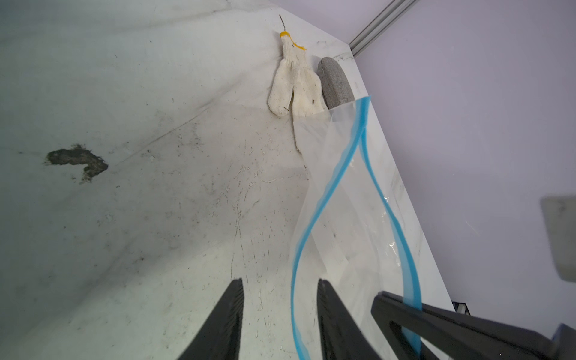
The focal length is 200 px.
From the camera's viewpoint, the closer of the surface at (406, 31) and the surface at (273, 243) is the surface at (273, 243).
The surface at (433, 313) is at a depth of 12.2 centimeters.
The surface at (186, 298) and the surface at (297, 22) differ in depth, and the closer of them is the surface at (186, 298).
The camera depth at the surface at (228, 274) is 18.8 centimeters.
The distance separating the surface at (228, 274) and the surface at (406, 31) is roughly 67.1 centimeters.
The estimated depth of the surface at (143, 320) from the camera is 14.3 centimeters.
Between the surface at (143, 320) and the surface at (433, 313), the distance is 19.2 centimeters.
The vector from the surface at (297, 22) to the surface at (186, 298) has a length of 49.0 centimeters.
